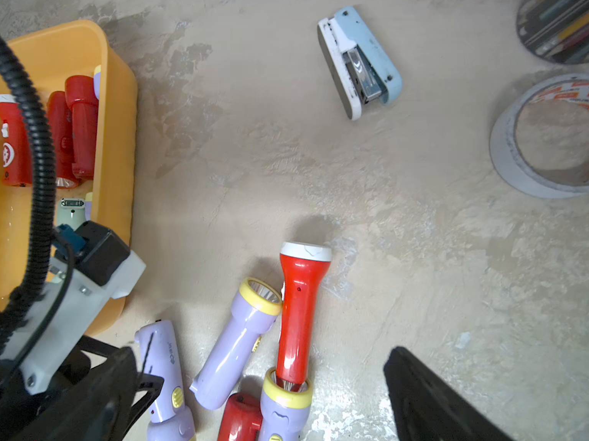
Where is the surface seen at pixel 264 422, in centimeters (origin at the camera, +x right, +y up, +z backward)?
(-2.9, -17.3, -23.6)

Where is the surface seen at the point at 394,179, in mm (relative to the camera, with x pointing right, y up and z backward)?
(97, 38, -272)

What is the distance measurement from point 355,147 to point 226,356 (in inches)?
9.35

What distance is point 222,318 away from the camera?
0.930 feet

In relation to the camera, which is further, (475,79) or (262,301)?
(475,79)

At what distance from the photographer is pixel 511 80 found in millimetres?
267

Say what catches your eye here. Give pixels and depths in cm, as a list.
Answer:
- pale blue stapler [359, 63]: 26.7 cm
- tape roll [568, 138]: 25.6 cm

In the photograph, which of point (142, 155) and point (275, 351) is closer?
point (275, 351)

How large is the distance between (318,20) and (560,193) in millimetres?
278

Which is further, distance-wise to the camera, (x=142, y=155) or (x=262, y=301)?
(x=142, y=155)

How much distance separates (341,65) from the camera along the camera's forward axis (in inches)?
10.32

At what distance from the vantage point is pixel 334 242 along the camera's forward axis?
27.4 cm

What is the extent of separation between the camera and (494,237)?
25.5 cm

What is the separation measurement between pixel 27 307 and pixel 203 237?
0.174m

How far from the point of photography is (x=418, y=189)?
10.56 inches

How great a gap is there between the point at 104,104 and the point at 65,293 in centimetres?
20.5

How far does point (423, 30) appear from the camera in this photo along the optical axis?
11.18 inches

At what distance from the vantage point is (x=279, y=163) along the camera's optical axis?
0.292 meters
